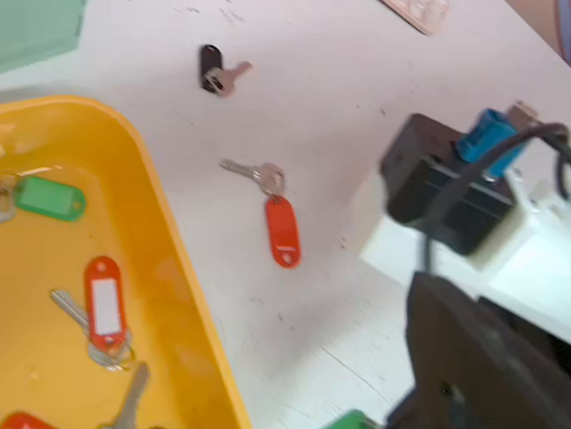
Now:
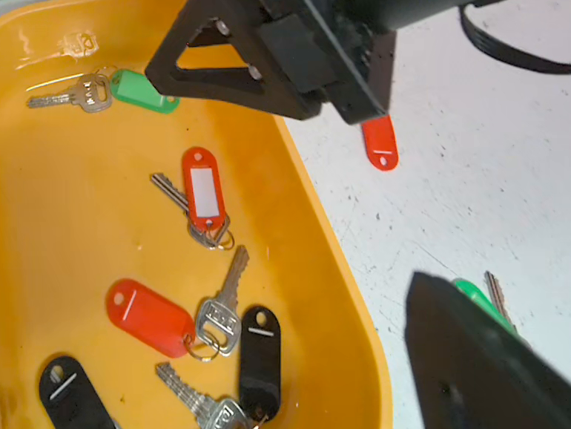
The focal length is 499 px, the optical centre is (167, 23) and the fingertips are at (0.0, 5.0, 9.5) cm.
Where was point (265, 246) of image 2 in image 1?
[166, 362]
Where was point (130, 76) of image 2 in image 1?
[35, 182]
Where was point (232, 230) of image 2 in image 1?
[134, 345]
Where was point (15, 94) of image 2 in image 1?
out of view
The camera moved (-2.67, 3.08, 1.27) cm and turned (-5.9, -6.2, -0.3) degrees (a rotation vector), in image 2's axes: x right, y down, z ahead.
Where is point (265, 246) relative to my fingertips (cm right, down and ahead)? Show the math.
Same point in image 1: (166, 362)
Lens distortion: small
With the camera's turn undone = (166, 362) rotated by (5.9, 6.2, 0.3) degrees = (217, 293)
Parallax in x = 217 - 265 = -48 px
Pixels from centre = 217 - 167 = 50 px
Depth = (focal length · move right - pixels from centre · move ahead) / parallax = (499 · (-2.67) - 50 · 1.27) / (-48) = (-1332.33 - 63.5) / (-48) = -1395.83 / (-48) = 29.1 cm
Right of the camera ≈ 5.7 cm
Down from the camera ≈ 12.1 cm
Offset = (right, down, depth) - fingertips = (5.7, 12.1, 29.1) - (0.0, 5.0, 9.5) = (5.7, 7.1, 19.6) cm
Would the fingertips close on that exact spot? no
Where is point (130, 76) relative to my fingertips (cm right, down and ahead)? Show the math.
Same point in image 1: (35, 182)
Lens distortion: small, but non-square pixels can throw off triangulation
Depth ≈ 33.8 cm
Right of the camera ≈ -2.6 cm
Down from the camera ≈ 3.3 cm
Offset = (right, down, depth) - fingertips = (-2.6, 3.3, 33.8) - (0.0, 5.0, 9.5) = (-2.6, -1.7, 24.3) cm
Would the fingertips close on that exact spot? no
